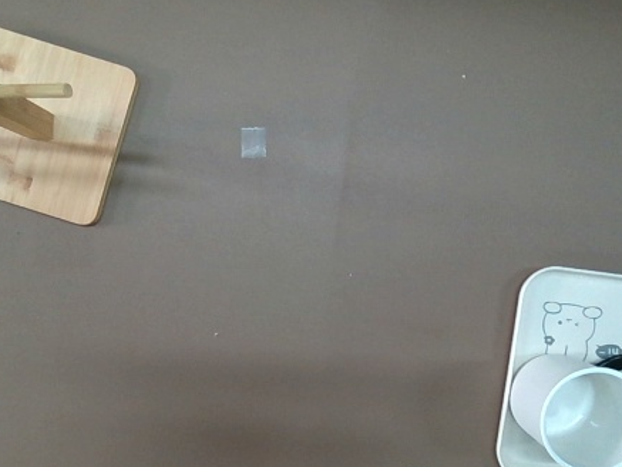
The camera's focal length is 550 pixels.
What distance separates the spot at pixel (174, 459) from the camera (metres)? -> Estimated at 0.533 metres.
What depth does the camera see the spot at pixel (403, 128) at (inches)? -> It's 21.9 inches away.
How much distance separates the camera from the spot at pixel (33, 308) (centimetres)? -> Its depth is about 53.1 centimetres.
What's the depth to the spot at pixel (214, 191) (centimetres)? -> I'd say 54.5 centimetres.
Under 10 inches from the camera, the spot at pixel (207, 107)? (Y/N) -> N
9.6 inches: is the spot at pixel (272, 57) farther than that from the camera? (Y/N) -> Y
